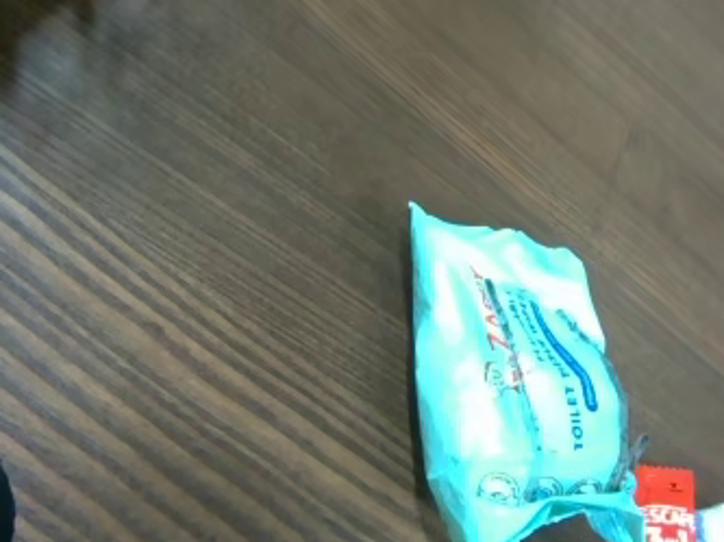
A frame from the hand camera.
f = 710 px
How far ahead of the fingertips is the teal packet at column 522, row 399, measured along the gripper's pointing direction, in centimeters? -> Approx. 9.6 centimeters.
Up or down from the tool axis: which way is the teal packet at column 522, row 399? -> Down.
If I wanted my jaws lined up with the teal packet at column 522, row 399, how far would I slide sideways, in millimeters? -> Right by 34 millimeters.
